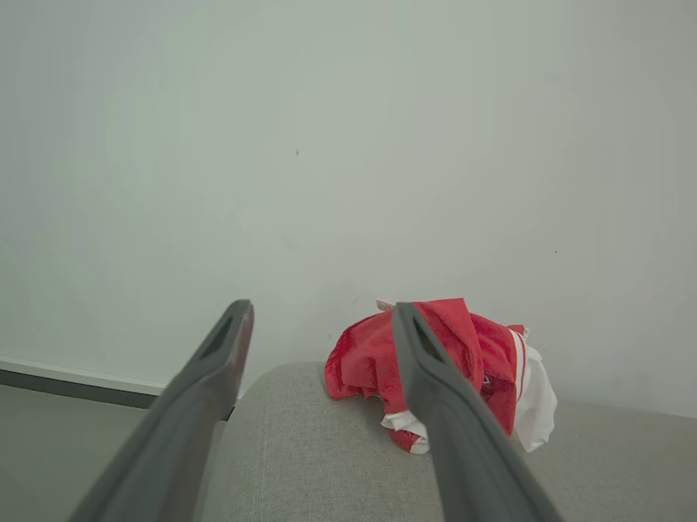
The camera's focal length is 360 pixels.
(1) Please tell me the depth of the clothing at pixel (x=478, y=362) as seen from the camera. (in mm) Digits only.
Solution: 306
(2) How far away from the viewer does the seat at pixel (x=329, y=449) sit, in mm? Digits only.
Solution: 331
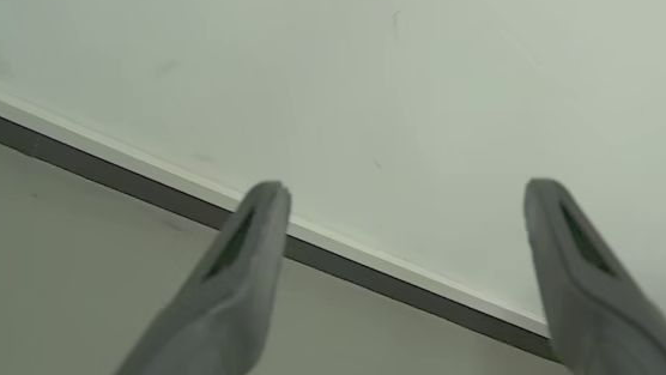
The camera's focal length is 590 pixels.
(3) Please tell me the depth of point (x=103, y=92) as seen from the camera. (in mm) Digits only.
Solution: 726
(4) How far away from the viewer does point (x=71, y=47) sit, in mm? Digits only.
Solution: 693
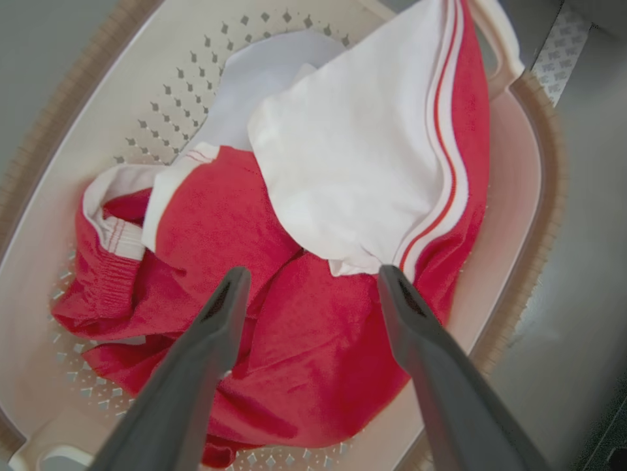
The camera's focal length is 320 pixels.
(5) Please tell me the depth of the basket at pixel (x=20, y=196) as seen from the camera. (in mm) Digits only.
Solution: 152
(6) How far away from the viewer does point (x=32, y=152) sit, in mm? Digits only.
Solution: 146
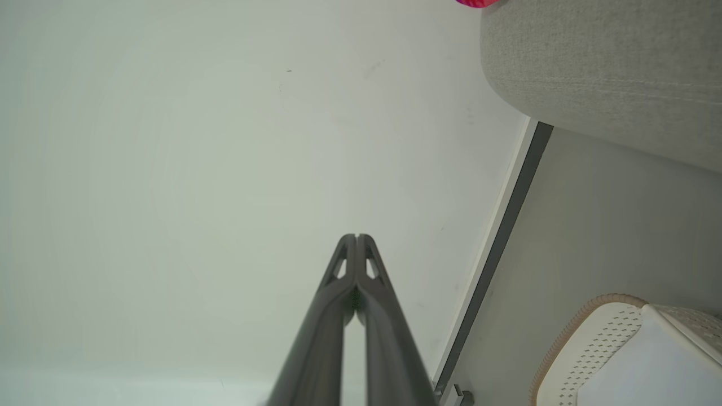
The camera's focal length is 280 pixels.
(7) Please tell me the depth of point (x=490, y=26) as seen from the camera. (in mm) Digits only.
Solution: 291
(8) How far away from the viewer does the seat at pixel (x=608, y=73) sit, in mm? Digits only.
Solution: 173
